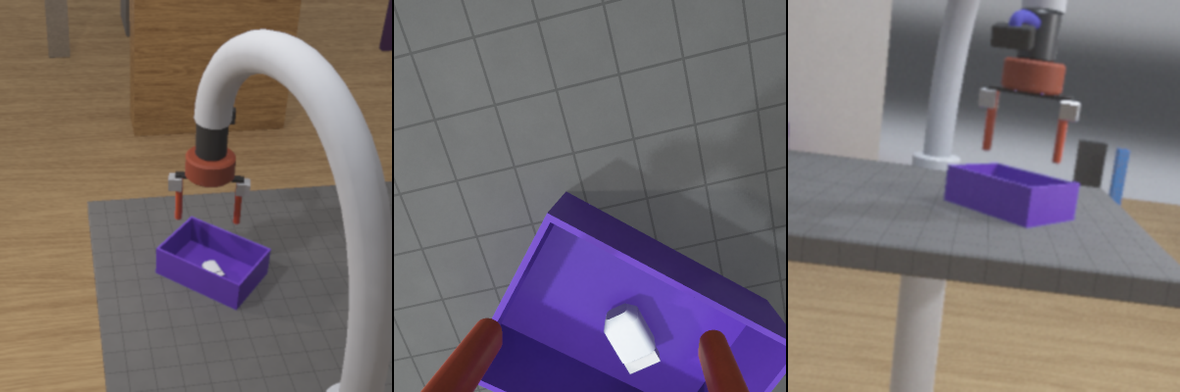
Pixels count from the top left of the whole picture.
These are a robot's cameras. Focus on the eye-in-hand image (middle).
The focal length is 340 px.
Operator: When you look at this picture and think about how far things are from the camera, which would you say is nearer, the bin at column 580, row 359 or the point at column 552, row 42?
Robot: the point at column 552, row 42
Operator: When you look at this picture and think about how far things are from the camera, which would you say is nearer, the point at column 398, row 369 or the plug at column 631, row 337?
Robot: the plug at column 631, row 337
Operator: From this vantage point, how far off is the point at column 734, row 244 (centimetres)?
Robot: 21.0 cm
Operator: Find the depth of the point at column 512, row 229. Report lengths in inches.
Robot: 8.8 in
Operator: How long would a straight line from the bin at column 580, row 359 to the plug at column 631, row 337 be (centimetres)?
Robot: 5.0 cm
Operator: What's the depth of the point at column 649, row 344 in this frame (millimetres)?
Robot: 208 mm
